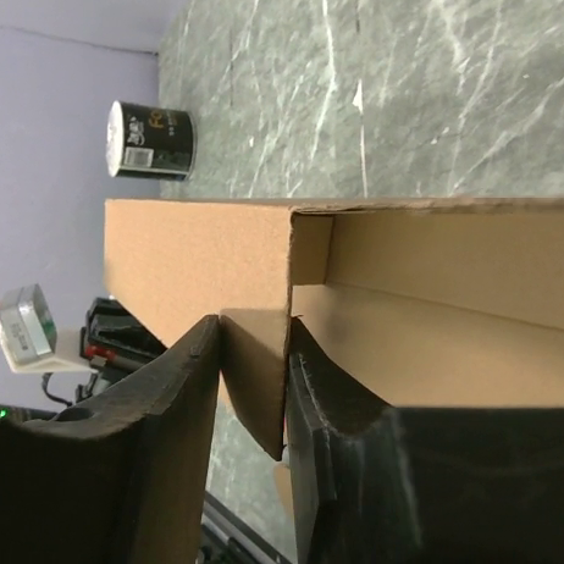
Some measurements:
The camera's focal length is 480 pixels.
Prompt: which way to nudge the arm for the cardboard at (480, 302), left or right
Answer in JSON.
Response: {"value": "right"}

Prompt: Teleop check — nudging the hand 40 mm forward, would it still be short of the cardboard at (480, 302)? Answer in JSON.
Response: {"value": true}

